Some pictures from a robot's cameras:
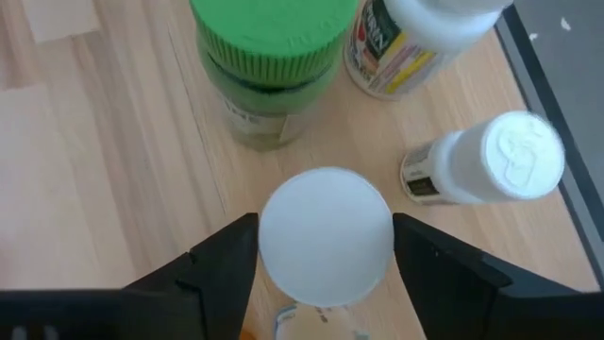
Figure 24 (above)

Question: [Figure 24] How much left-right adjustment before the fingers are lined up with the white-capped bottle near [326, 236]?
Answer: Should be 0.2 cm left.

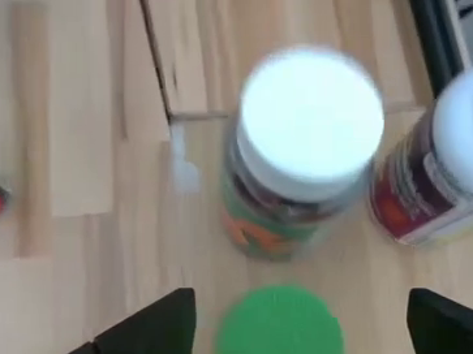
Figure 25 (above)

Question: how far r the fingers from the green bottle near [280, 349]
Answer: I'd put it at 3.7 cm.

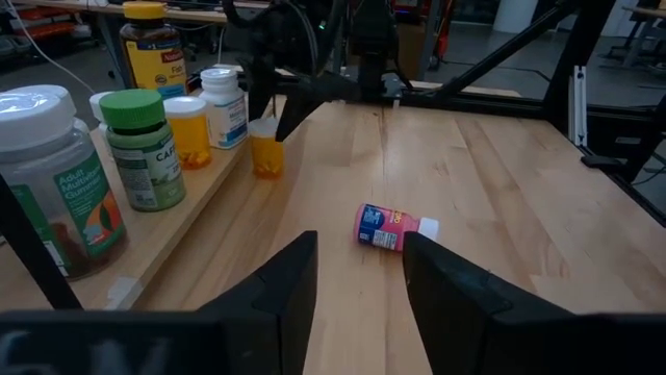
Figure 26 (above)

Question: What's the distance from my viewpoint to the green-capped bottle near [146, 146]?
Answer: The camera is 26.1 cm from the green-capped bottle near [146, 146].

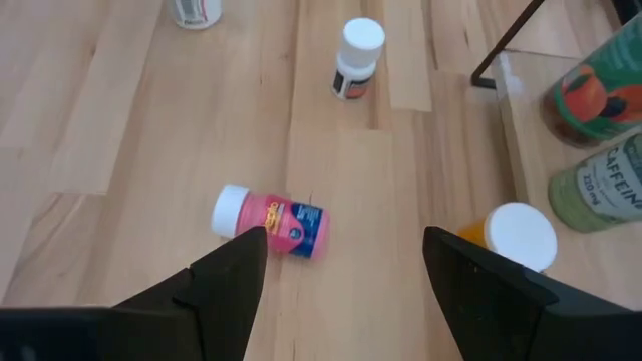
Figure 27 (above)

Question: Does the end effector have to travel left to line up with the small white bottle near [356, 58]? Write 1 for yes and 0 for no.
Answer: 0

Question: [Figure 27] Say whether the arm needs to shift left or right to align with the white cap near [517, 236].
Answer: Going by the photo, right.

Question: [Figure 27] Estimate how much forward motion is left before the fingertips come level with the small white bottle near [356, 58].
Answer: Roughly 17.7 cm ahead of the tips.

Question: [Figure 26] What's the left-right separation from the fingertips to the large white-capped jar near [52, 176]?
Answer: Something like 17.3 cm left.

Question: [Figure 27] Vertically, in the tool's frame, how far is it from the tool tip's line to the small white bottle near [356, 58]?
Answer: Offset is 5.7 cm up.

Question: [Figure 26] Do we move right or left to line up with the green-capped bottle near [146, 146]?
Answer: From what I can see, left.

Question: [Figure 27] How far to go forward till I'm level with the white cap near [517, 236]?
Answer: Around 8.2 cm forward.

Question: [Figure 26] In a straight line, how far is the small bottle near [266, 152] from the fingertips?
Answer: roughly 31.7 cm

